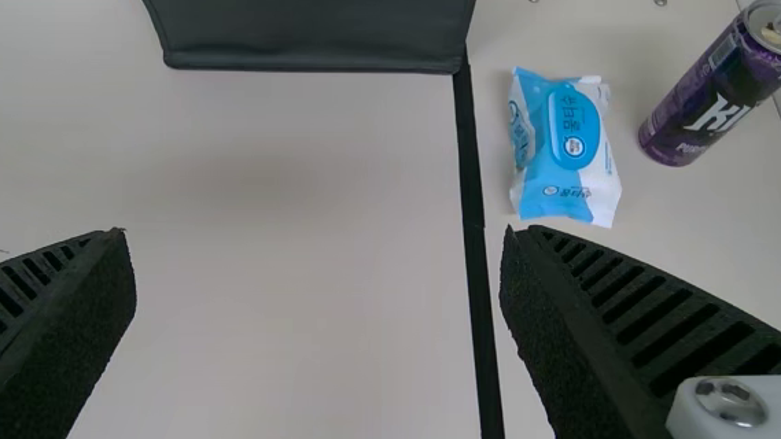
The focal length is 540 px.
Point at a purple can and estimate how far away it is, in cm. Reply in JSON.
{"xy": [711, 100], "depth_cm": 41.5}
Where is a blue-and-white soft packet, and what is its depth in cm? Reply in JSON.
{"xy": [563, 147], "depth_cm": 43.8}
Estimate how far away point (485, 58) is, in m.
0.55
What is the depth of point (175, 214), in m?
0.47
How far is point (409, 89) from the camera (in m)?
0.53
